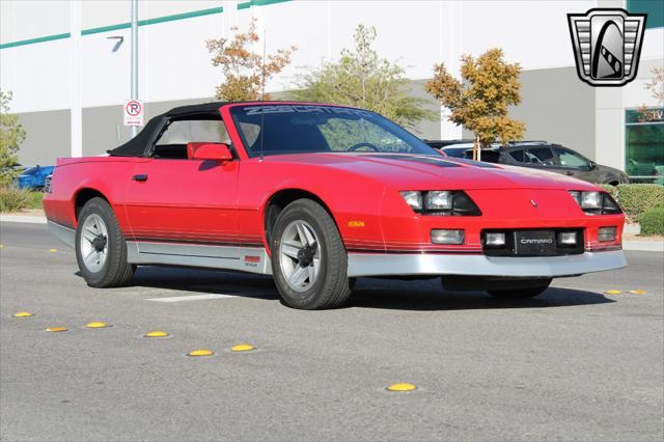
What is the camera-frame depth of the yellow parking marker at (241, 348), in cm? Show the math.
Edges: (231, 348), (254, 347)
True span across the view ~ 13.9 cm
Apparent span = sqrt((254 - 231)**2 + (348 - 347)**2) = 23 px
Focal length ~ 1240 px
Depth = focal length * true span / apparent span = 1240 * 13.9 / 23 = 749.4 cm
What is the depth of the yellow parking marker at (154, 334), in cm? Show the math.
Edges: (145, 334), (168, 333)
True span across the view ~ 14.7 cm
Apparent span = sqrt((168 - 145)**2 + (334 - 333)**2) = 23 px
Depth = focal length * true span / apparent span = 1240 * 14.7 / 23 = 792.5 cm
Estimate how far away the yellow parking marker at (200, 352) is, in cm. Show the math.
Edges: (187, 353), (213, 352)
True span across the view ~ 15.3 cm
Apparent span = sqrt((213 - 187)**2 + (353 - 352)**2) = 26 px
Depth = focal length * true span / apparent span = 1240 * 15.3 / 26 = 729.7 cm
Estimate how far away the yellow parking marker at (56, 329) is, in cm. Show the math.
Edges: (45, 329), (66, 329)
True span across the view ~ 14.5 cm
Apparent span = 66 - 45 = 21 px
Depth = focal length * true span / apparent span = 1240 * 14.5 / 21 = 856.2 cm
